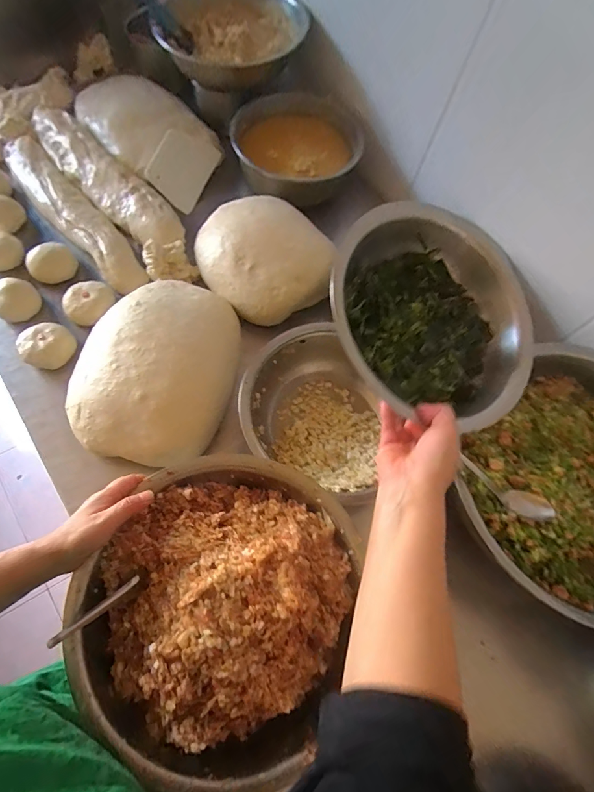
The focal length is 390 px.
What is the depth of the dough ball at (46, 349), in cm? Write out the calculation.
Endpoints: (15, 345), (77, 345)
Actual size ≈ 10.0 cm
Apparent size = 77 - 15 = 62 px
Distance = focal length × actual size / apparent size = 390 × 10.0 / 62 = 62.9 cm
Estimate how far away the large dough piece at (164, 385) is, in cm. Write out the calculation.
Endpoints: (156, 281), (156, 468)
Actual size ≈ 28.2 cm
Apparent size = 468 - 281 = 187 px
Distance = focal length × actual size / apparent size = 390 × 28.2 / 187 = 58.8 cm
